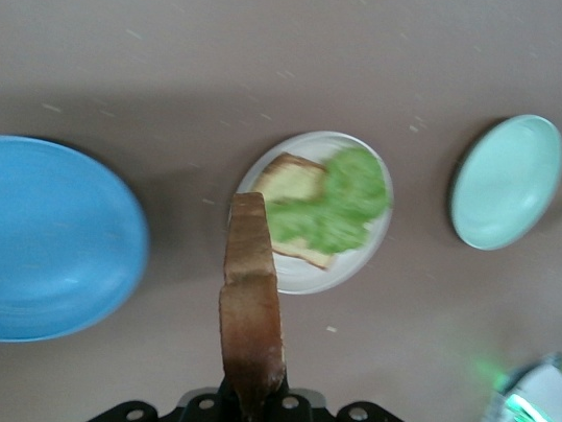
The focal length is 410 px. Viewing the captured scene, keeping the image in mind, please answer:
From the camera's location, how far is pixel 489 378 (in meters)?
0.837

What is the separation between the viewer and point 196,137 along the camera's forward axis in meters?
0.402

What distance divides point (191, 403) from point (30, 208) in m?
0.320

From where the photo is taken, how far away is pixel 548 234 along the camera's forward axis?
2.338 feet

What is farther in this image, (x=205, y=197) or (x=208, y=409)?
(x=205, y=197)

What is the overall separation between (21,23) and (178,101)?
13.2 centimetres

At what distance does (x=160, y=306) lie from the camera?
45.9 centimetres

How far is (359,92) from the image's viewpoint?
0.455 m

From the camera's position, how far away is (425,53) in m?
0.467

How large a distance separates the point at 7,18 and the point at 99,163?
0.410 feet

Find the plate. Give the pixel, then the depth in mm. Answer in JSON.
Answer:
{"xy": [344, 265], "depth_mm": 521}

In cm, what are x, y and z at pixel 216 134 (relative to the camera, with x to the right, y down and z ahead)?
(-6.5, -7.7, 41.0)

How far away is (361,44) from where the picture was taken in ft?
1.423

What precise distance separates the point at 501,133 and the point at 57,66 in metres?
0.531

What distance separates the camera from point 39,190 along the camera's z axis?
0.357 m

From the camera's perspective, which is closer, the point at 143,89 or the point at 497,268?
the point at 143,89

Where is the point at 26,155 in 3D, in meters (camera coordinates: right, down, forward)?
(-0.214, -0.047, 0.340)

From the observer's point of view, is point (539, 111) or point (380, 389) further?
point (380, 389)
